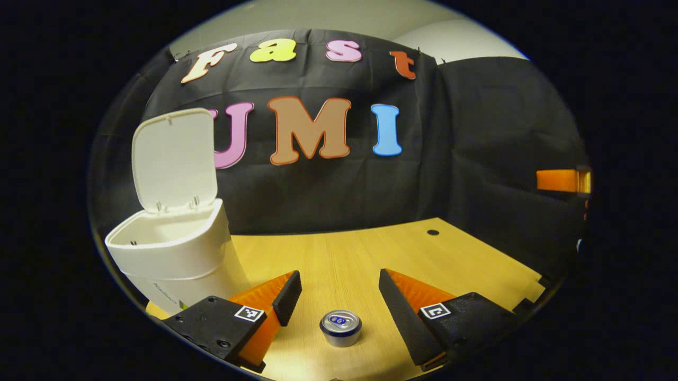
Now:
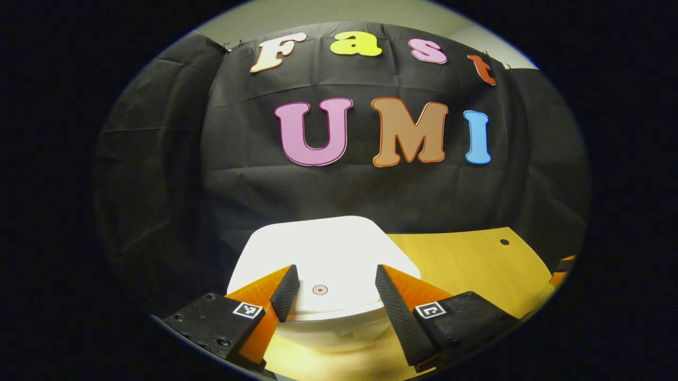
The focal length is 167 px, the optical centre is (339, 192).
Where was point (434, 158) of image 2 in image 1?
[337, 153]
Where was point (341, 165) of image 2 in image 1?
[244, 166]
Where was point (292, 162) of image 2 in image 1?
hidden
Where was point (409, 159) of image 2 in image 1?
[308, 155]
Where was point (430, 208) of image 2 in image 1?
[339, 205]
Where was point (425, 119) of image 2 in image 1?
[323, 115]
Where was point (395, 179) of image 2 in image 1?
[300, 176]
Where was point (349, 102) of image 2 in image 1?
[251, 106]
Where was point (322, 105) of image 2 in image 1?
[227, 110]
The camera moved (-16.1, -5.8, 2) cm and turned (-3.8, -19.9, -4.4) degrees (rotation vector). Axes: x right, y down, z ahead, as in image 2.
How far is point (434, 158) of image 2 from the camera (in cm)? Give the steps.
Same point in image 1: (337, 153)
Lens distortion: too large to triangulate
Estimated depth ≈ 59.1 cm
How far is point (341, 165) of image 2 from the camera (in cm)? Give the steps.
Same point in image 1: (244, 166)
Lens distortion: too large to triangulate
Estimated depth ≈ 64.4 cm
